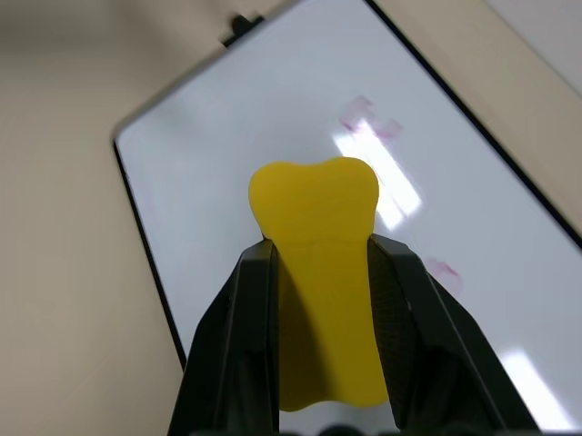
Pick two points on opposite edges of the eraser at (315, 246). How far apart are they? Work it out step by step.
Physical size ≈ 6.5 cm
Edge pixels: (311, 163), (325, 400)
Apparent size = √((325 - 311)² + (400 - 163)²) = 237 px
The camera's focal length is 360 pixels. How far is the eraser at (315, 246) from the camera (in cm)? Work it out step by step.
Distance = focal length · physical size / apparent size = 360 · 6.5 / 237 = 9.9 cm
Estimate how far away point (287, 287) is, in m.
0.096
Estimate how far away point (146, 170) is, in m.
0.245
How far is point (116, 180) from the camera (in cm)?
25.1
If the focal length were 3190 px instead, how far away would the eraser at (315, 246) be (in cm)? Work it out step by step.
Distance = focal length · physical size / apparent size = 3190 · 6.5 / 237 = 87.5 cm
